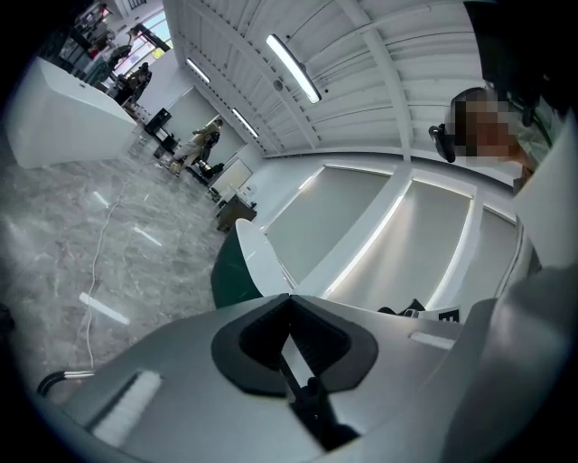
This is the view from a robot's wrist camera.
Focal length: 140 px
What's the range from the camera to the surface at <354, 192>? Tell me briefly. 190cm.
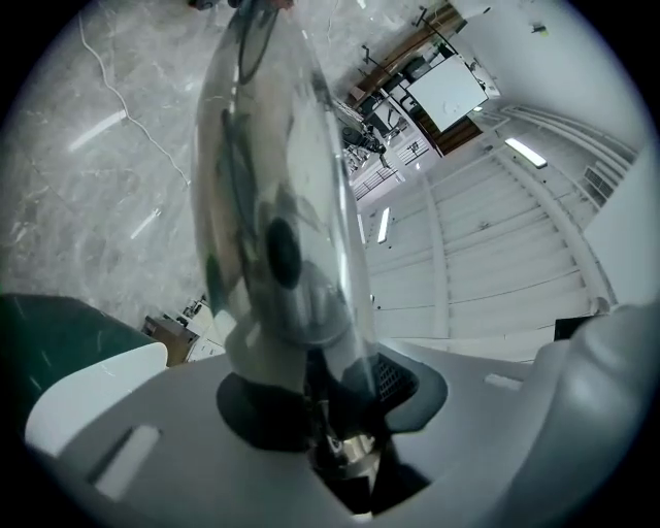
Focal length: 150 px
What's the range from the camera to the surface at <449, 238>? Tell me briefly. 211cm.
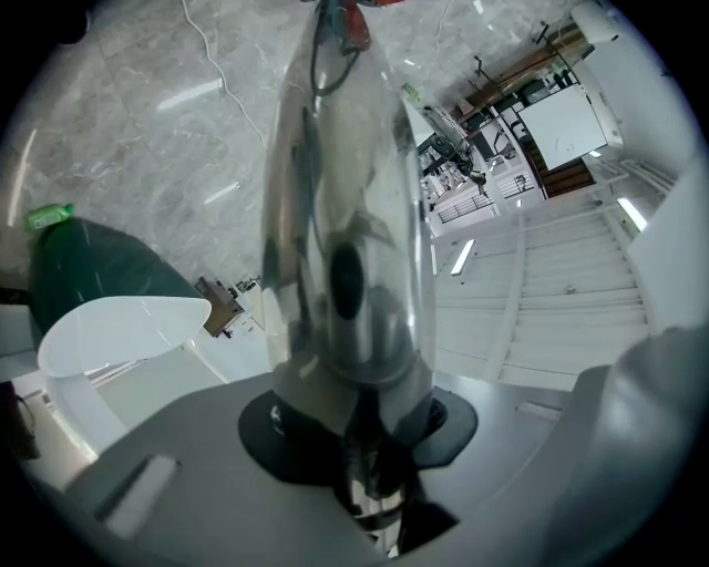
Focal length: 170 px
What's the range from the camera to the surface at <247, 142>? Tell me briefly. 80cm.
